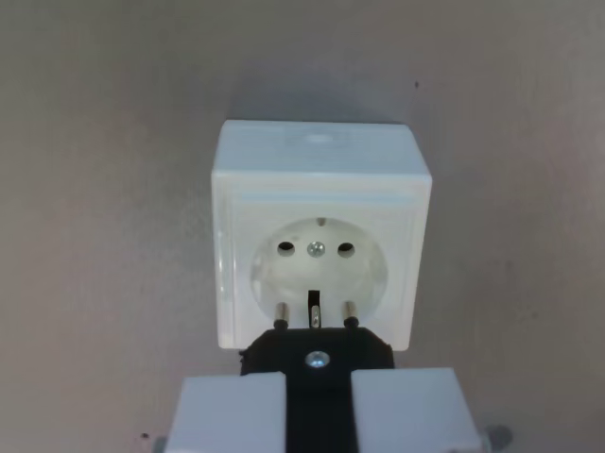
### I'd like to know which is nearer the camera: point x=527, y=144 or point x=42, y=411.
point x=527, y=144

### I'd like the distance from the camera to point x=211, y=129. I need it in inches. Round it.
about 8 inches

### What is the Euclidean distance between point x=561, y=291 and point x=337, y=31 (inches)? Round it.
about 5 inches

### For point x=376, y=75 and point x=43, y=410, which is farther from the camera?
point x=43, y=410

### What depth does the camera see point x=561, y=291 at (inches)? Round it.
about 9 inches

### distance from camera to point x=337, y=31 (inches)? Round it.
about 7 inches

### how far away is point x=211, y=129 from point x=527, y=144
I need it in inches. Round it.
about 4 inches

